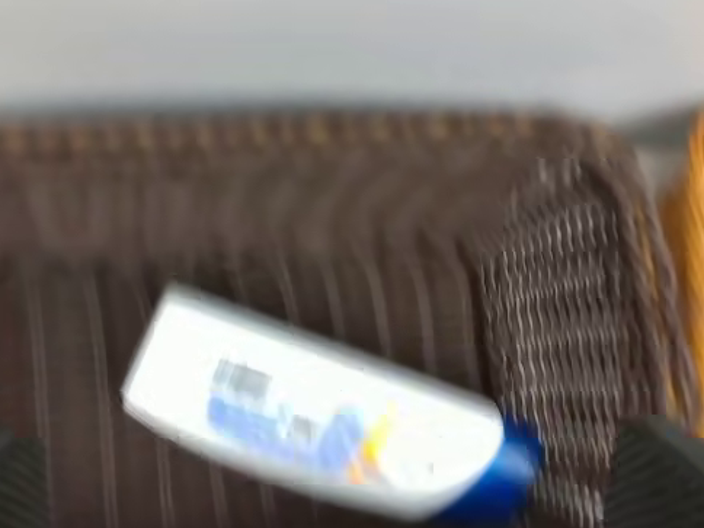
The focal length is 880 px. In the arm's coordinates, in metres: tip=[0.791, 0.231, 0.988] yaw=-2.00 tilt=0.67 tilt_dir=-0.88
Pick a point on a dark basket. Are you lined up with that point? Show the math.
Dark basket: at (556, 288)
Where the gripper would land if lowered straight down: (100, 420)
Offset right in the picture ≈ 0.194 m
Offset up in the picture ≈ 0.056 m
Picture right, in the arm's axes = (cos(yaw), sin(yaw)) = (cos(-2.00), sin(-2.00)) = (-0.416, -0.909)
Picture up, in the arm's axes = (-sin(yaw), cos(yaw)) = (0.909, -0.416)
Move = offset right · picture right + offset up · picture up = 0.194 · (-0.416, -0.909) + 0.056 · (0.909, -0.416) = (-0.030, -0.200) m
Goal = tip + move = (0.791, 0.231) + (-0.030, -0.200) = (0.761, 0.031) m
Length of the move = √((-0.030)² + (-0.200)²) = 0.202 m
Lined up (within 0.02 m)? 0.202 ≥ 0.02, so no
